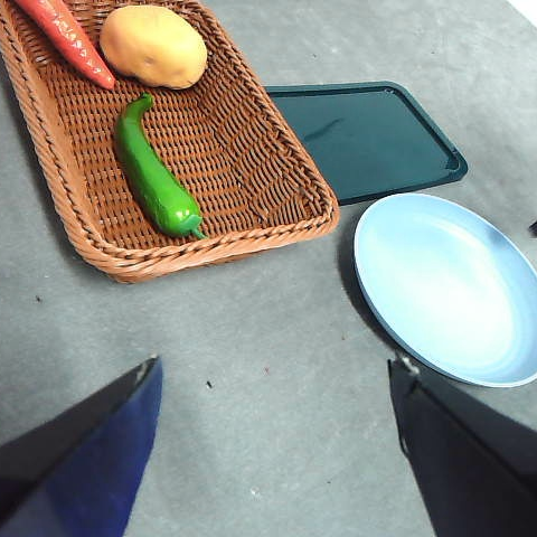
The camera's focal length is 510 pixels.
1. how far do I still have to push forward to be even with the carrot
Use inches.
13.0 inches
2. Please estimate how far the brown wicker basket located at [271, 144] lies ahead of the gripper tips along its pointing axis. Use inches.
12.4 inches
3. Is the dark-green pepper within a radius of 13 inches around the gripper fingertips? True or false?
true
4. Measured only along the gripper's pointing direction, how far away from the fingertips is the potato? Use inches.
13.6 inches
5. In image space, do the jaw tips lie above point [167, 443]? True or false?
true
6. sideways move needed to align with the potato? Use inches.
left by 4.0 inches
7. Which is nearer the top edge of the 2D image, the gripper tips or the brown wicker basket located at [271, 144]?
the brown wicker basket located at [271, 144]
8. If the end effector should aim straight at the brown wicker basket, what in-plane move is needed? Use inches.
left by 0.2 inches; up by 0.8 inches
